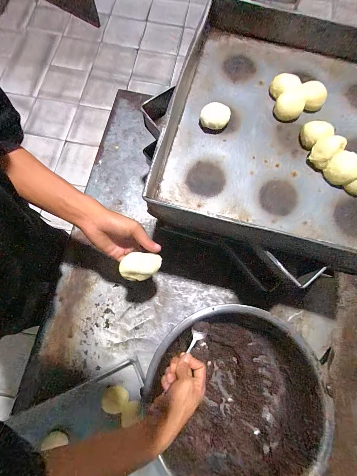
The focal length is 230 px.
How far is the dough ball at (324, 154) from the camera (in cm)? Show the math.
Edges: (310, 166), (342, 136)
Physical size ≈ 7.7 cm
Size in pixels = √((342 − 310)² + (166 − 136)²) = 44 px
Depth = focal length × physical size / size in pixels = 230 × 7.7 / 44 = 40.2 cm
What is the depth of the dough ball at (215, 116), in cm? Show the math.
Edges: (199, 116), (230, 116)
Physical size ≈ 5.8 cm
Size in pixels = 230 − 199 = 31 px
Depth = focal length × physical size / size in pixels = 230 × 5.8 / 31 = 43.0 cm
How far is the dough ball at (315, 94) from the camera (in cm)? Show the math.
Edges: (314, 80), (314, 112)
Physical size ≈ 6.1 cm
Size in pixels = 112 − 80 = 32 px
Depth = focal length × physical size / size in pixels = 230 × 6.1 / 32 = 43.8 cm
